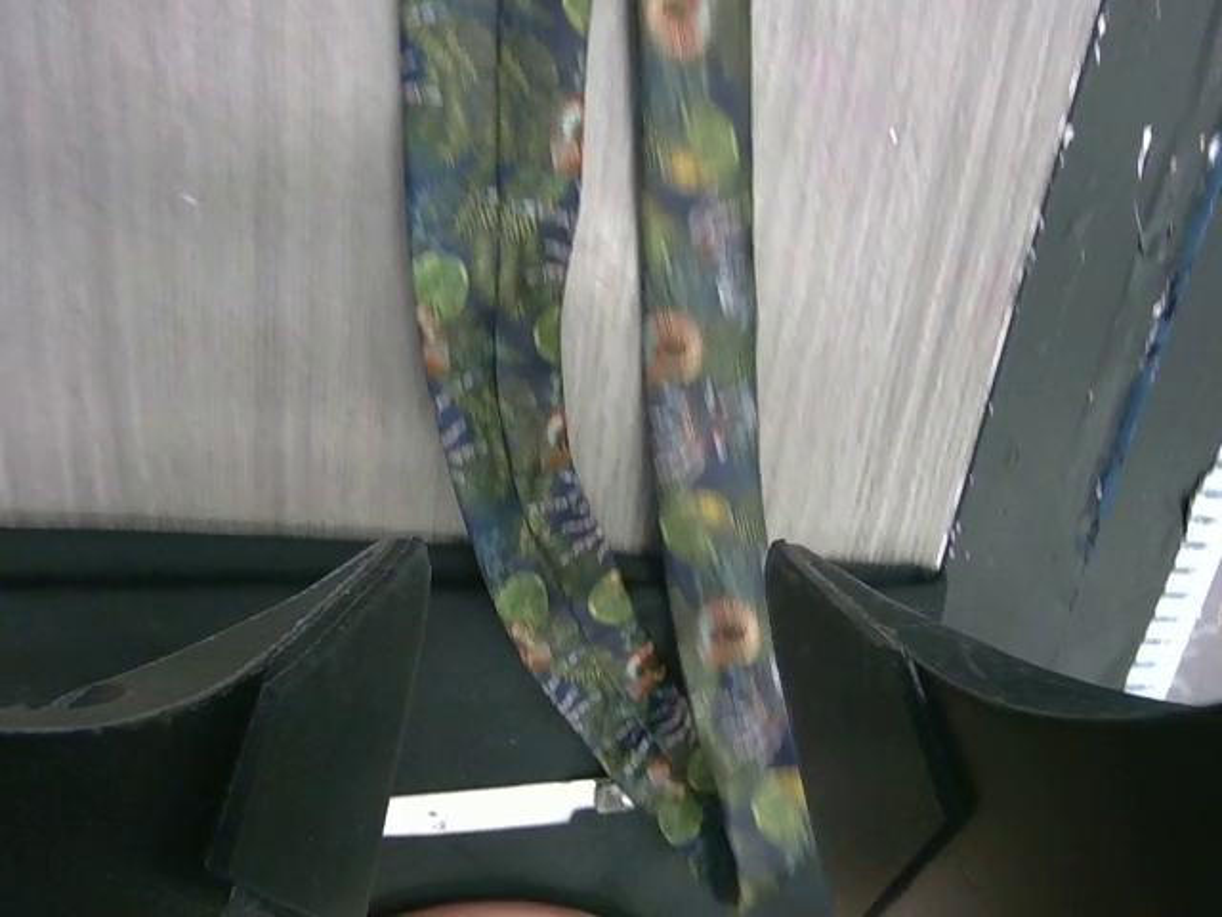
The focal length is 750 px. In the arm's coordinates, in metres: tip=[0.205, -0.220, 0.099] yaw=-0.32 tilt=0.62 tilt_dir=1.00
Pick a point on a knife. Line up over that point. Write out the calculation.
Knife: at (497, 809)
Going straight down, the gripper lands at: (553, 454)
Gap right in the image ≈ -0.022 m
Gap up in the image ≈ -0.128 m
Image right, in the arm's axes = (cos(yaw), sin(yaw)) = (cos(-0.32), sin(-0.32)) = (0.949, -0.315)
Image up, in the arm's axes = (-sin(yaw), cos(yaw)) = (0.315, 0.949)
Move = gap right · image right + gap up · image up = -0.022 · (0.949, -0.315) + (-0.128) · (0.315, 0.949) = (-0.061, -0.115) m
New position = tip + move = (0.205, -0.220) + (-0.061, -0.115) = (0.144, -0.335) m
Length of the move = √((-0.061)² + (-0.115)²) = 0.130 m
Lined up before moving (within 0.02 m)? 0.130 ≥ 0.02, so no
